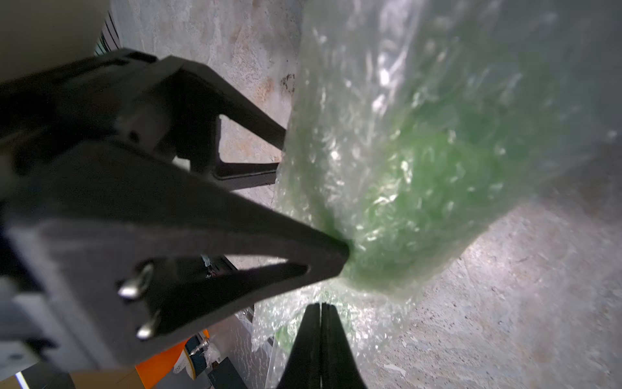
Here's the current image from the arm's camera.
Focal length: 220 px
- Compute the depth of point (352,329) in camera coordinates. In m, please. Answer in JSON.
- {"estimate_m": 0.170}
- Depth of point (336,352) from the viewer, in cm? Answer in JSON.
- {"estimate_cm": 6.6}
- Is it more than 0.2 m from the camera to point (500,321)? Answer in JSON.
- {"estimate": false}
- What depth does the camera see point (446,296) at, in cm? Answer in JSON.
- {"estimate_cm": 14.6}
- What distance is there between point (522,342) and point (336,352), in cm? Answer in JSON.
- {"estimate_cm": 13.1}
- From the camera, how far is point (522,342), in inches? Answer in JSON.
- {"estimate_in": 4.9}
